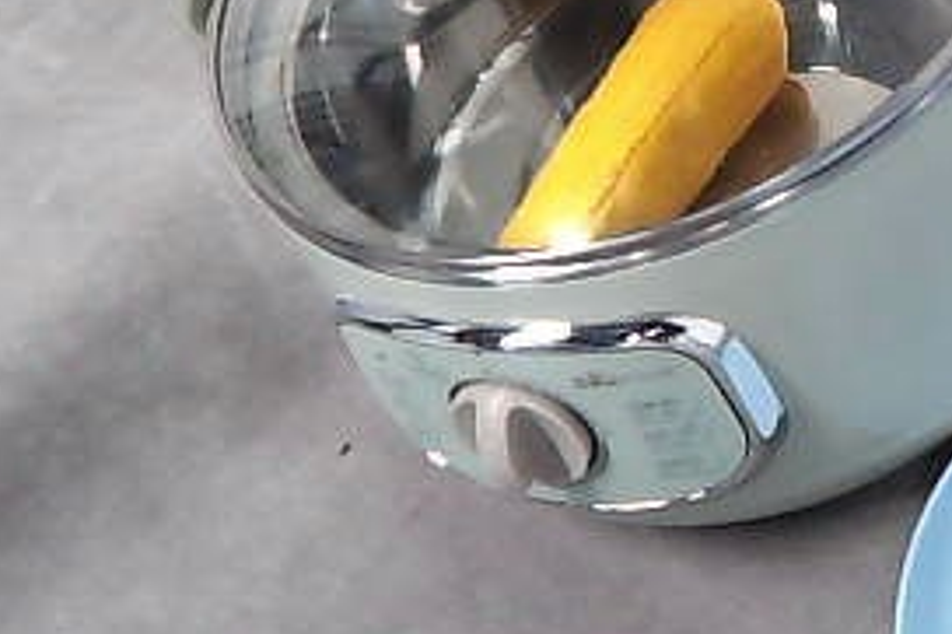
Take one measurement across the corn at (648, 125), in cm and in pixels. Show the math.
Physical size ≈ 4.1 cm
Endpoints: (597, 90), (712, 170)
Size in pixels = √((712 − 597)² + (170 − 90)²) = 140 px
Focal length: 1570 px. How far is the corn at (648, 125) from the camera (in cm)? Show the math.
Depth = focal length × physical size / size in pixels = 1570 × 4.1 / 140 = 46.0 cm
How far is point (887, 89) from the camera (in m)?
0.500
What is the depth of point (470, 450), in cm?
42.2
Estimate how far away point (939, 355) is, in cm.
40.4
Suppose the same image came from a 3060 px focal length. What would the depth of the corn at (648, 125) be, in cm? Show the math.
Depth = focal length × physical size / size in pixels = 3060 × 4.1 / 140 = 89.6 cm
